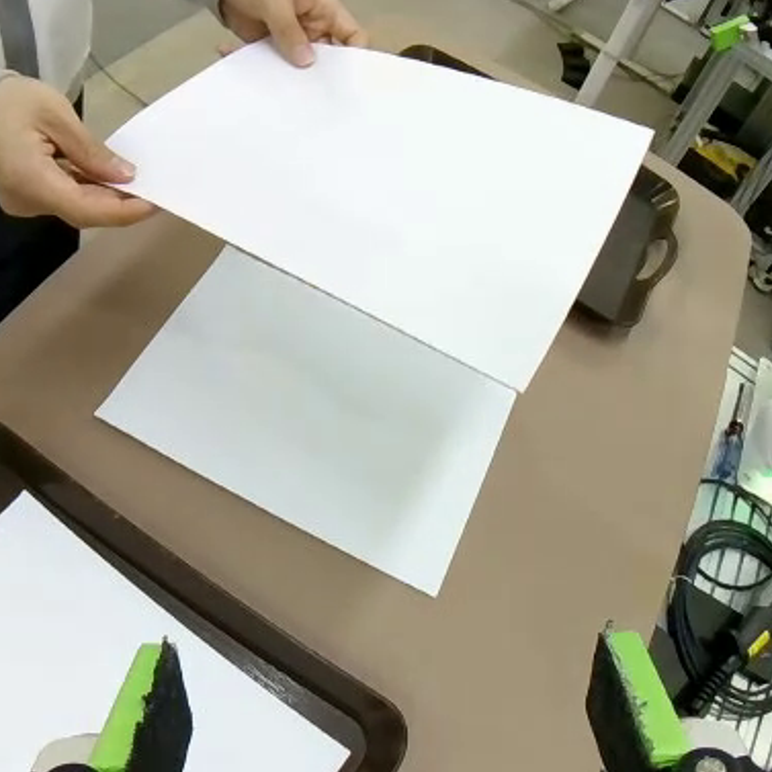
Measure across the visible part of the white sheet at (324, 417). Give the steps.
Real span ~ 29.5 cm
Opposite edges: (161, 334), (476, 495)
Apparent span = sqrt((476 - 161)**2 + (495 - 334)**2) = 354 px
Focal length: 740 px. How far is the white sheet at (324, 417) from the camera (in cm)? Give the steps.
Distance = focal length * real span / apparent span = 740 * 29.5 / 354 = 61.7 cm
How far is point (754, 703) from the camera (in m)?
0.75
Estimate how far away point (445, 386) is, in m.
0.65
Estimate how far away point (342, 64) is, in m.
0.47
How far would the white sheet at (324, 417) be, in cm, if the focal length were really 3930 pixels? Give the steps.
Distance = focal length * real span / apparent span = 3930 * 29.5 / 354 = 327.5 cm
